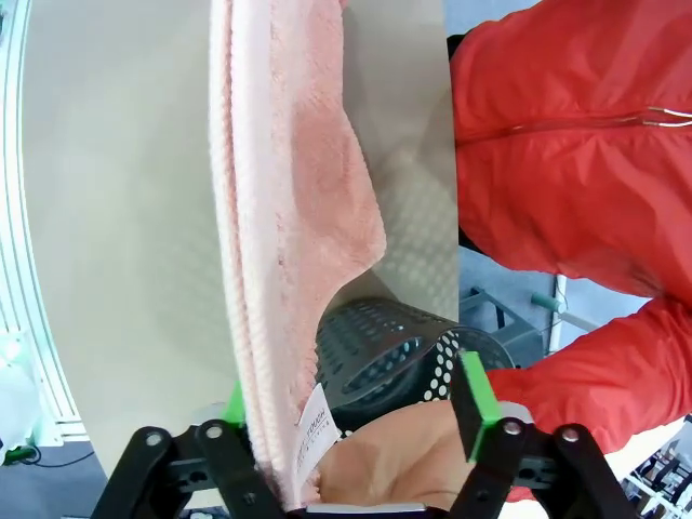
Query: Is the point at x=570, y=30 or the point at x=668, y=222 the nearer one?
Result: The point at x=668, y=222.
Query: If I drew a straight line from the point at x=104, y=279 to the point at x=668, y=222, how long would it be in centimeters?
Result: 63.5 cm.
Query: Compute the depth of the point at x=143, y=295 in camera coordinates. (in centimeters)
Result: 45.2 cm.
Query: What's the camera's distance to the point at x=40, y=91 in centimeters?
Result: 35.6 cm.
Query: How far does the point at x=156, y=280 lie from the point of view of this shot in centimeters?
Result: 45.4 cm.
